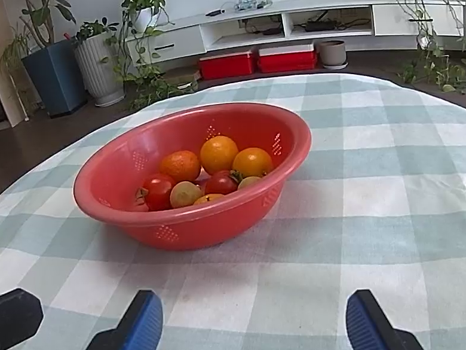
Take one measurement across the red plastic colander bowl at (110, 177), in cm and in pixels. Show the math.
True size ≈ 16.7 cm
Edges: (81, 209), (309, 147)
Apparent size = √((309 − 81)² + (209 − 147)²) = 236 px
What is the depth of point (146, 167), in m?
0.354
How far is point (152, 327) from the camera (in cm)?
10.9
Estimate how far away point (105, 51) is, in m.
2.149
